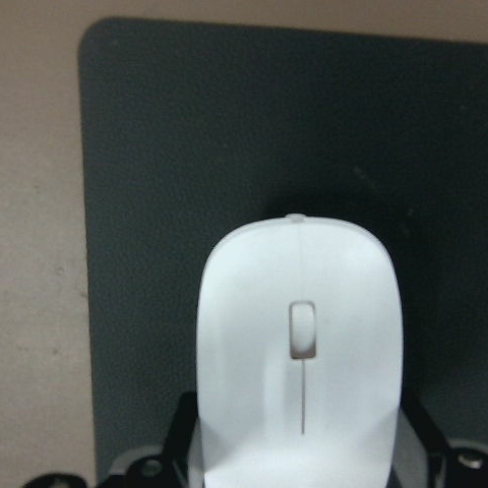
[request] To line the tool tip up with the mouse, do you move up or down in the image?
[reply] up
